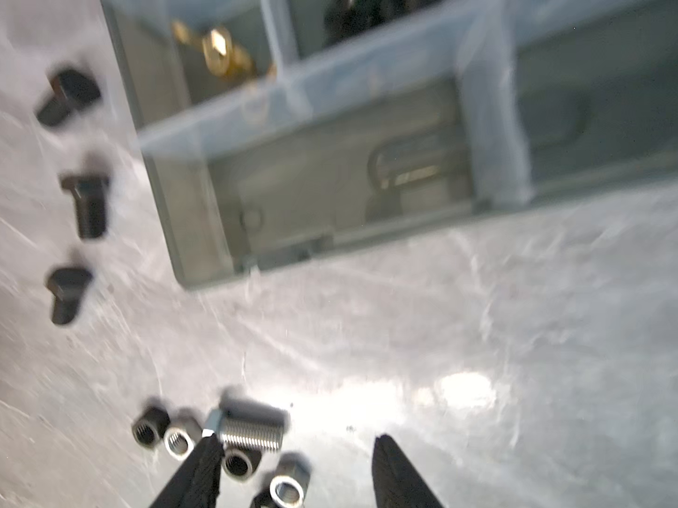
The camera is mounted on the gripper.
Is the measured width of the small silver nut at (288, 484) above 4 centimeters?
nope
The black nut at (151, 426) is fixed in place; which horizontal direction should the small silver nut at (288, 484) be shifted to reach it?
left
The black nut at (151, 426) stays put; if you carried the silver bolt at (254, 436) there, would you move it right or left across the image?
left
